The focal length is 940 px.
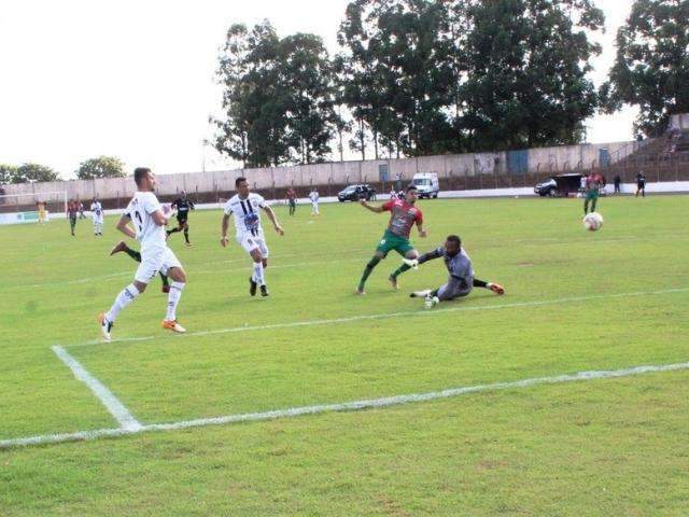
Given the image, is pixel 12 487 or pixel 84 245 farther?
pixel 84 245

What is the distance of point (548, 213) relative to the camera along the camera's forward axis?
4128cm

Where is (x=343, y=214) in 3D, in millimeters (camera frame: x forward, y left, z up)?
(52594, 30, 2444)

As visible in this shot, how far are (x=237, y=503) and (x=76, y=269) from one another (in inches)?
782

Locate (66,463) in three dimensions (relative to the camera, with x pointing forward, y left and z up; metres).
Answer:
(6.29, 1.87, -1.37)

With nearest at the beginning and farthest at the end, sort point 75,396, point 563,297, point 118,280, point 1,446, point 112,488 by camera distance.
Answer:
point 112,488 → point 1,446 → point 75,396 → point 563,297 → point 118,280

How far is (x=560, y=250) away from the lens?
22.3 meters

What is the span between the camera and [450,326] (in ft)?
37.5

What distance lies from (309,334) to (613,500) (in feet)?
21.2

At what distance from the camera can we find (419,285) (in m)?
16.3

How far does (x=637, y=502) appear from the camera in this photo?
518 cm

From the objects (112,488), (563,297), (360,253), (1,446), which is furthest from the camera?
(360,253)

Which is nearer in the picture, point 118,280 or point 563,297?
point 563,297

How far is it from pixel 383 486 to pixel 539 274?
40.0ft

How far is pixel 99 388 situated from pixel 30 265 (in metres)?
19.4

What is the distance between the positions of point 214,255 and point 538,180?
54903 millimetres

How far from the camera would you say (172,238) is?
37.8m

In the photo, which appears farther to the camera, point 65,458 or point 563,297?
point 563,297

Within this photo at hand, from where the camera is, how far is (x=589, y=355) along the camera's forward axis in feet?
30.2

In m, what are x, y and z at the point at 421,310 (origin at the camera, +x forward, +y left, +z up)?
(13.09, -1.07, -0.73)

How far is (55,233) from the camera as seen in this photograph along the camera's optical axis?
49.2 m

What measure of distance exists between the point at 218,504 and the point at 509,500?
1.66m

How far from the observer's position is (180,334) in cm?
1187
